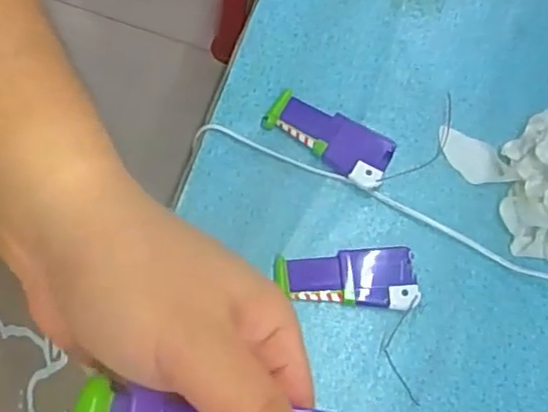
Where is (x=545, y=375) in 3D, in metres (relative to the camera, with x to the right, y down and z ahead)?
(0.226, 0.141, 0.498)

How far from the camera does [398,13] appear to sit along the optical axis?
595 millimetres

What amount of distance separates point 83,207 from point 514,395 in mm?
430

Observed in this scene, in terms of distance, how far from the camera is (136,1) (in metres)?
1.462

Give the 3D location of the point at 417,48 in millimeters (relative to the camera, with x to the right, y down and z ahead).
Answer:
(139, -152, 583)

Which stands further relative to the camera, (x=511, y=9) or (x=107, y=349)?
(x=511, y=9)

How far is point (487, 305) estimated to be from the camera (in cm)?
51.5

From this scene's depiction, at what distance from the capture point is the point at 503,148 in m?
0.545

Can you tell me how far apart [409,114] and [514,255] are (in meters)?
0.158

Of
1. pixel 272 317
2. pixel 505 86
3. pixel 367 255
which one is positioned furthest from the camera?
pixel 505 86

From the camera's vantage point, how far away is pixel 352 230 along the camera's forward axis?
1.736 ft

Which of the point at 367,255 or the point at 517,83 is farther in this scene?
the point at 517,83

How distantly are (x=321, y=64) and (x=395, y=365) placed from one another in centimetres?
28.4

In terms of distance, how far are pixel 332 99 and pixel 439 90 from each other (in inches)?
4.03

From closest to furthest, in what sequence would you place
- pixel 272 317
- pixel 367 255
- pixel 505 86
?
pixel 272 317, pixel 367 255, pixel 505 86

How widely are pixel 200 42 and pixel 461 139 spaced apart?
980 mm

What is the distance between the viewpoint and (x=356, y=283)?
509 mm

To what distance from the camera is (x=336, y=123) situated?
548mm

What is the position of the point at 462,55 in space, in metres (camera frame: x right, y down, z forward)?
(0.182, -0.145, 0.581)

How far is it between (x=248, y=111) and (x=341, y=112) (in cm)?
8.7

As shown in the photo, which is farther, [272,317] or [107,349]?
[272,317]

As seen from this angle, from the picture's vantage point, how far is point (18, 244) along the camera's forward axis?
0.652 feet

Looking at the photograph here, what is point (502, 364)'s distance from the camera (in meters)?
0.501
